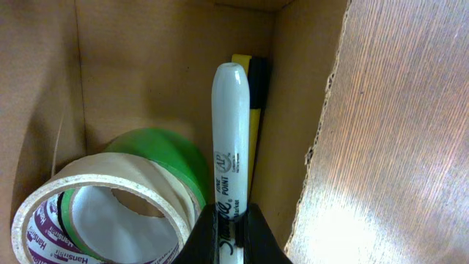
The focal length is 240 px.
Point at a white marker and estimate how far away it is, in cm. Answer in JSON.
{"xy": [230, 88], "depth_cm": 7.2}
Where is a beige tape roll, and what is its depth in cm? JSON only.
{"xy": [119, 171], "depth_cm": 11.8}
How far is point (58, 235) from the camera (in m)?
0.140
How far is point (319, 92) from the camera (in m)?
0.090
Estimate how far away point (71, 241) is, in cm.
14.7
